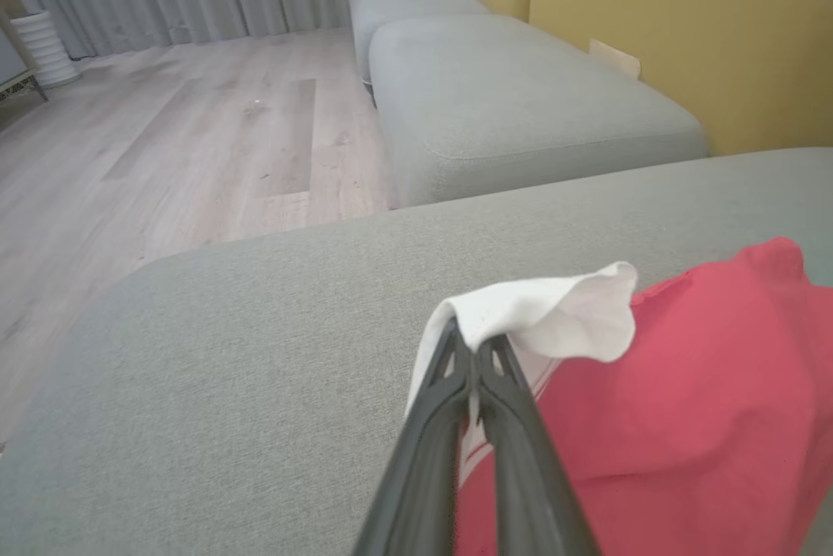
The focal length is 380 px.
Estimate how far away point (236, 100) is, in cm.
179.1
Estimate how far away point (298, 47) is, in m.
2.545
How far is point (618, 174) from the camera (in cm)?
48.3
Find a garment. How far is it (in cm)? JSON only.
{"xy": [779, 371], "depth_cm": 19.4}
